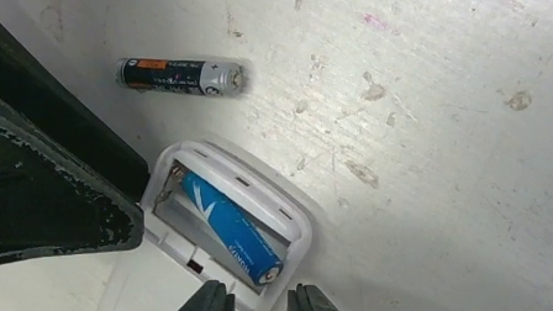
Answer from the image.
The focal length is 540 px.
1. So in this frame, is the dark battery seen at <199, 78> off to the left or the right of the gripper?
left
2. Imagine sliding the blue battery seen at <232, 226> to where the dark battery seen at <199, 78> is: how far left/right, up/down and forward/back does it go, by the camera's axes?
10 mm left; 44 mm up; 1 mm back
